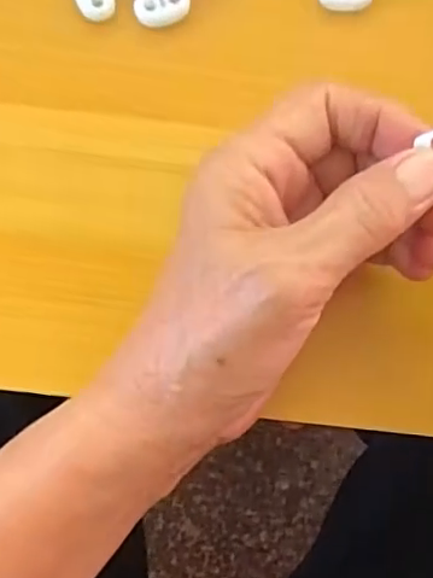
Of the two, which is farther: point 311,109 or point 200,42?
point 200,42

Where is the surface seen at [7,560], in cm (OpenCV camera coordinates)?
(-6.6, 8.6, 21.2)

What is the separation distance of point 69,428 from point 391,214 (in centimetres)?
12.1

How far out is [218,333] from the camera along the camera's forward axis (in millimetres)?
201

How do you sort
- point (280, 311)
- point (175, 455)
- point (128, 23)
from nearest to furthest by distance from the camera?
point (280, 311)
point (175, 455)
point (128, 23)

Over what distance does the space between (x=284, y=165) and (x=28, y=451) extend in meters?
0.12

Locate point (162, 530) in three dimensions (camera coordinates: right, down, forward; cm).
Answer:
(-6.1, 27.2, 75.3)

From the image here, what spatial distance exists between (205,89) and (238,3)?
3.7 centimetres

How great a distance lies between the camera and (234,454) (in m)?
0.78

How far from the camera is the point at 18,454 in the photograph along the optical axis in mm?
221

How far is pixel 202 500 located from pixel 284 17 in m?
0.59

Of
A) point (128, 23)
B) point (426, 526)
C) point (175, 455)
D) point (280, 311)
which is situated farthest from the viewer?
point (426, 526)

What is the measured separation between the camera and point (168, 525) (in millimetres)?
755

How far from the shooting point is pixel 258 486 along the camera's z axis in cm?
77.4

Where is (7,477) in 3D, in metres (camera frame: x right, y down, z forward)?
(-0.067, 0.061, 0.217)

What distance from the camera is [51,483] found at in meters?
0.21

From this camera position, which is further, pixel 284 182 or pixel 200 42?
pixel 200 42

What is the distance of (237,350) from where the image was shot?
20.1 cm

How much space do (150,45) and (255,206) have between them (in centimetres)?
11.5

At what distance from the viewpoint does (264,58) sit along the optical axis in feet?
0.97

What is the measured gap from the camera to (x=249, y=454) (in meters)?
0.78

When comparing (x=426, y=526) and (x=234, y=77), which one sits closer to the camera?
(x=234, y=77)
